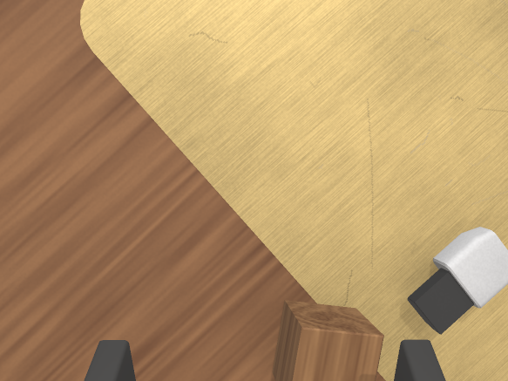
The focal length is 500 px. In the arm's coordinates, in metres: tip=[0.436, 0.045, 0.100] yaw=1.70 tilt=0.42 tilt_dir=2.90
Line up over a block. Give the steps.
Block: at (326, 355)
Where the gripper would land: (245, 319)
Offset right in the picture ~ 0.019 m
Offset up in the picture ~ -0.002 m
Picture right, in the arm's axes = (cos(yaw), sin(yaw)) = (cos(1.70), sin(1.70)) = (-0.129, 0.992)
Picture up, in the arm's axes = (-sin(yaw), cos(yaw)) = (-0.992, -0.129)
Move = offset right * picture right + offset up * picture up = 0.019 * (-0.129, 0.992) + (-0.002) * (-0.992, -0.129) = (0.000, 0.019) m
Goal = tip + move = (0.436, 0.045) + (0.000, 0.019) = (0.436, 0.064) m
Length of the move = sqrt(0.000**2 + 0.019**2) = 0.019 m
Lined up before the move (within 0.02 m)? 0.019 < 0.02, so yes
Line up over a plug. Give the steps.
Plug: at (463, 278)
Where the gripper would land: (245, 319)
Offset right in the picture ~ 0.067 m
Offset up in the picture ~ 0.013 m
Picture right, in the arm's axes = (cos(yaw), sin(yaw)) = (cos(1.70), sin(1.70)) = (-0.129, 0.992)
Picture up, in the arm's axes = (-sin(yaw), cos(yaw)) = (-0.992, -0.129)
Move = offset right * picture right + offset up * picture up = 0.067 * (-0.129, 0.992) + 0.013 * (-0.992, -0.129) = (-0.022, 0.065) m
Goal = tip + move = (0.436, 0.045) + (-0.022, 0.065) = (0.414, 0.110) m
Length of the move = sqrt((-0.022)**2 + 0.065**2) = 0.069 m
Lined up before the move (within 0.02 m)? 0.069 >= 0.02, so no
